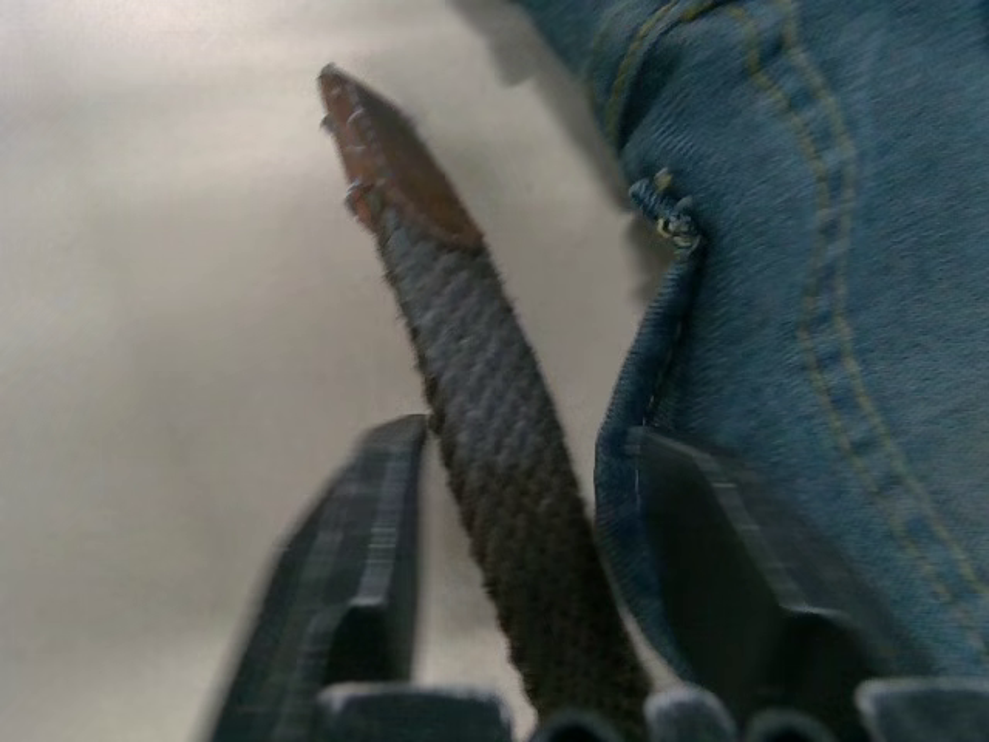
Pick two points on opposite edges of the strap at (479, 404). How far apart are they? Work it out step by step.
Real size: about 1.9 cm
Edge pixels: (431, 421), (543, 382)
Size in pixels = sqrt((543 - 431)^2 + (421 - 382)^2) = 119 px
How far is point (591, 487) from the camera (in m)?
0.103
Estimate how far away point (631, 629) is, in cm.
9.3
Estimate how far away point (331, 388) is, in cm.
11.6
